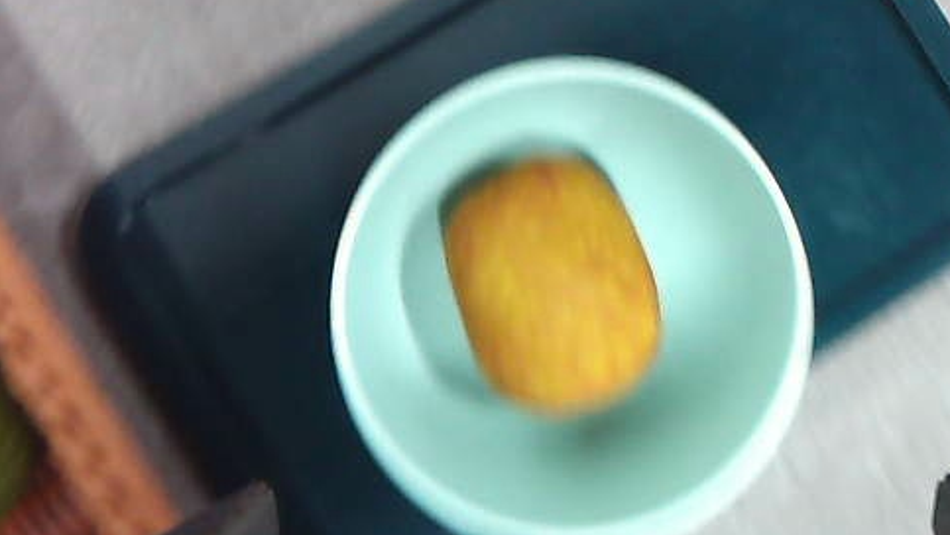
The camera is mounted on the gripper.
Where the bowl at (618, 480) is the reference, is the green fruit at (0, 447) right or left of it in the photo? left
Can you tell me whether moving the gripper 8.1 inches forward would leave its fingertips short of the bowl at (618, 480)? no
